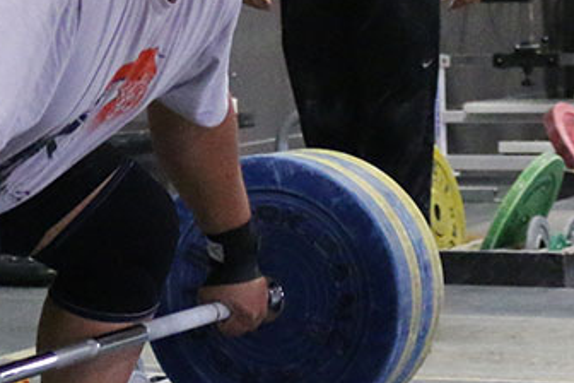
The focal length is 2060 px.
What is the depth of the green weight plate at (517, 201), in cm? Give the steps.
Opposite edges: (555, 153), (491, 250)
Real span ≈ 27.5 cm
Span in the image = √((555 − 491)² + (250 − 153)²) = 116 px
Distance = focal length × real span ÷ span in the image = 2060 × 27.5 ÷ 116 = 488.4 cm
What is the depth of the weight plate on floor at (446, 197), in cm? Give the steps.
Opposite edges: (437, 144), (449, 250)
Real span ≈ 25.9 cm
Span in the image = √((449 − 437)² + (250 − 144)²) = 107 px
Distance = focal length × real span ÷ span in the image = 2060 × 25.9 ÷ 107 = 498.6 cm
